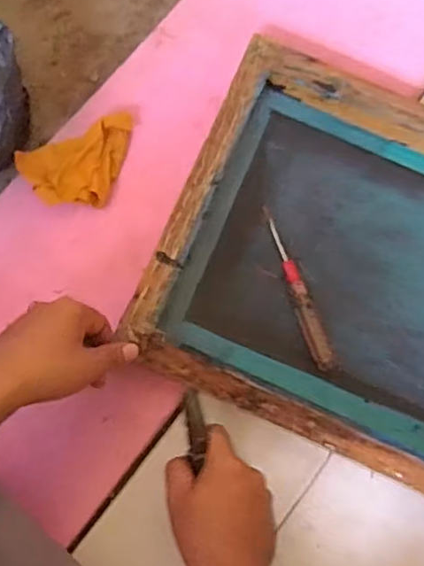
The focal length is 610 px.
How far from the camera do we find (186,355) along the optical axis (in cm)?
56.5

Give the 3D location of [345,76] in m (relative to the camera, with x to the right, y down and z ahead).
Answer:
(0.132, -0.211, 0.653)

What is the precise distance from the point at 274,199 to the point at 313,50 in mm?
174

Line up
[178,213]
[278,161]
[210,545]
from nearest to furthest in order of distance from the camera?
[210,545]
[178,213]
[278,161]

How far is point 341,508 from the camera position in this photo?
593 mm

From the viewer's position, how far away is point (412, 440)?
24.21 inches

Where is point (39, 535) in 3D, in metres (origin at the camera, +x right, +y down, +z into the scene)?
(-0.137, 0.198, 0.470)

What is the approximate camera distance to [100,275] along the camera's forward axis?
23.46 inches

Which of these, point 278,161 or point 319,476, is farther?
point 278,161

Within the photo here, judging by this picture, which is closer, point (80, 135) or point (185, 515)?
point (185, 515)

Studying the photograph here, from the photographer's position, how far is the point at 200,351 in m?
0.581

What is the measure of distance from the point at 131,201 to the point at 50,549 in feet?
1.086

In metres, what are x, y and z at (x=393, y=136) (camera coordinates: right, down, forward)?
(0.183, -0.152, 0.670)

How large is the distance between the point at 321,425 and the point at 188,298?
0.167m

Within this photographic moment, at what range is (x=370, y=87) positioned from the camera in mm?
666

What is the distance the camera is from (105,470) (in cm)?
56.5

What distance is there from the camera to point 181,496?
504mm

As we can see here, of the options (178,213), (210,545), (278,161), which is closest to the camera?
(210,545)

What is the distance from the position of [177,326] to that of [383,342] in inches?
8.08

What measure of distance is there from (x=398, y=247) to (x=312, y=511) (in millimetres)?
273

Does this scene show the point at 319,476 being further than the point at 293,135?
No

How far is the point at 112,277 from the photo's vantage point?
0.597 m

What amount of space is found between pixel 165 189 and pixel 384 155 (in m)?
0.237
